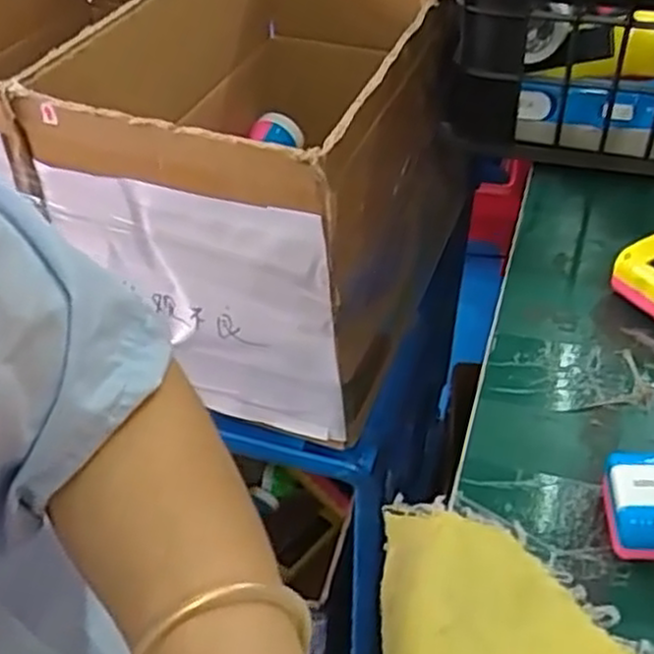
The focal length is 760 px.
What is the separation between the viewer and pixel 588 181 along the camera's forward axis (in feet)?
1.689

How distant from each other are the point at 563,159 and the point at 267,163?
0.771ft

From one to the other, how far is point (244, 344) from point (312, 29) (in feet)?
1.215

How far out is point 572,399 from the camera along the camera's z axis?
0.392 meters

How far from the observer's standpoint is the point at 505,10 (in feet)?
1.510

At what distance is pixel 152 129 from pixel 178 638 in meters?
0.289

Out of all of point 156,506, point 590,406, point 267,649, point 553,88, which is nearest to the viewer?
point 267,649

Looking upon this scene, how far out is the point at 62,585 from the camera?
0.409 m

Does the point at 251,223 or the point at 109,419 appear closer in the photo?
the point at 109,419

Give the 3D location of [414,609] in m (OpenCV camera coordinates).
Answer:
(0.038, 0.121, 0.334)

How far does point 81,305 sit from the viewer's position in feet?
0.960

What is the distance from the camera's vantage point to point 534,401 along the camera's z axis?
1.289 feet

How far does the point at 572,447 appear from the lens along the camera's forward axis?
1.221 ft

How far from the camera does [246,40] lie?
77.6 centimetres

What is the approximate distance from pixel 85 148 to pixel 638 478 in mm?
365

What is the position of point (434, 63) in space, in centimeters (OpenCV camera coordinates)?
(8.4, -20.8, 57.8)

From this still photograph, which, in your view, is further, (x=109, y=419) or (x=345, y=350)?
(x=345, y=350)

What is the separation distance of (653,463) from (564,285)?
162 millimetres

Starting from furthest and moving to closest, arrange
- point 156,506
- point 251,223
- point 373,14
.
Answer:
1. point 373,14
2. point 251,223
3. point 156,506

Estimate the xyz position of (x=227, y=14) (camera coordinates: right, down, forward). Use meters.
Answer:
(-0.100, -0.315, 0.752)

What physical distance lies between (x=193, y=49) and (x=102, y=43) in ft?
0.310

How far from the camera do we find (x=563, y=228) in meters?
0.502
